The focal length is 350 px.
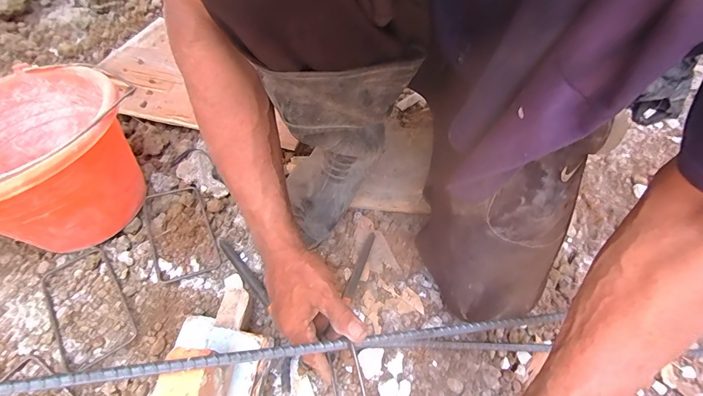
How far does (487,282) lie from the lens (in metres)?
0.429

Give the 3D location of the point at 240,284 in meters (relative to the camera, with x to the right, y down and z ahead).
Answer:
(-0.152, 0.119, 0.478)

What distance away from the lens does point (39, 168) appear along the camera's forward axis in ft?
1.142

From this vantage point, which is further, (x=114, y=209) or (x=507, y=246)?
(x=114, y=209)

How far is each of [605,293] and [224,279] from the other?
429mm

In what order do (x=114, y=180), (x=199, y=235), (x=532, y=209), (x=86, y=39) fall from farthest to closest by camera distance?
1. (x=86, y=39)
2. (x=199, y=235)
3. (x=114, y=180)
4. (x=532, y=209)

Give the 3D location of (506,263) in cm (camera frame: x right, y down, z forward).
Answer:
(18.5, 7.8, 41.6)

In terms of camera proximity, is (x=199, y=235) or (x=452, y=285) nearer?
(x=452, y=285)

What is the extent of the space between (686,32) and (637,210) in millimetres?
198

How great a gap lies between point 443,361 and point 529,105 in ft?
1.282

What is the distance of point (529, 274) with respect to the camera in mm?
427

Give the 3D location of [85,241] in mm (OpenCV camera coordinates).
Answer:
(-353, 58, 463)

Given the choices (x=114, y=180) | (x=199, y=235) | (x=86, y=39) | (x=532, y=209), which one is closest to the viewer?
(x=532, y=209)

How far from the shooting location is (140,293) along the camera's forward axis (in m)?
0.450

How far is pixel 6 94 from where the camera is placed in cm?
46.7

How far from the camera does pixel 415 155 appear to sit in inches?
25.16

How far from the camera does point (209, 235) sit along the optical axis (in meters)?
0.510

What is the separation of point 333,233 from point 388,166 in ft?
0.535

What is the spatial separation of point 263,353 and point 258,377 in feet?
0.301

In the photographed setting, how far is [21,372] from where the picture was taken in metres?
0.401

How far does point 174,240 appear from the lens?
0.499 m

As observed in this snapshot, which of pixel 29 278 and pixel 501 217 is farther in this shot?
pixel 29 278

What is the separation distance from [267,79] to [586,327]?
33.9 centimetres
